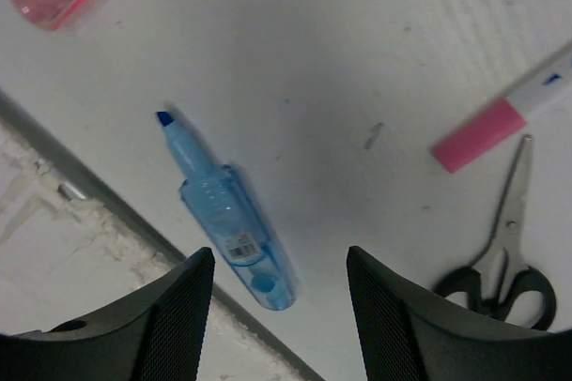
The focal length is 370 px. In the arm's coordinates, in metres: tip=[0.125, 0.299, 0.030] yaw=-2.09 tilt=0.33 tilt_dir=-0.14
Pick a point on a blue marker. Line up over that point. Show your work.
Blue marker: pixel (224, 215)
Going straight down, the gripper lands at: (287, 210)
Error right in the picture ≈ -0.026 m
Error up in the picture ≈ 0.003 m
Picture right, in the arm's axes = (cos(yaw), sin(yaw)) = (cos(-2.09), sin(-2.09)) = (-0.496, -0.868)
Picture up, in the arm's axes = (-sin(yaw), cos(yaw)) = (0.868, -0.496)
Move = error right × picture right + error up × picture up = -0.026 × (-0.496, -0.868) + 0.003 × (0.868, -0.496) = (0.015, 0.021) m
Goal = tip + move = (0.125, 0.299) + (0.015, 0.021) = (0.140, 0.320) m
Distance to move = √(0.015² + 0.021²) = 0.026 m
Lined up before the move (within 0.02 m)? 0.026 ≥ 0.02, so no
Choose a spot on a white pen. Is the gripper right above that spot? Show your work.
White pen: pixel (502, 110)
Going straight down, the gripper lands at: (287, 210)
Error right in the picture ≈ 0.077 m
Error up in the picture ≈ 0.052 m
Picture right, in the arm's axes = (cos(yaw), sin(yaw)) = (cos(-2.09), sin(-2.09)) = (-0.496, -0.868)
Picture up, in the arm's axes = (-sin(yaw), cos(yaw)) = (0.868, -0.496)
Move = error right × picture right + error up × picture up = 0.077 × (-0.496, -0.868) + 0.052 × (0.868, -0.496) = (0.007, -0.093) m
Goal = tip + move = (0.125, 0.299) + (0.007, -0.093) = (0.132, 0.206) m
Distance to move = √(0.007² + (-0.093)²) = 0.093 m
Lined up (within 0.02 m)? 0.093 ≥ 0.02, so no
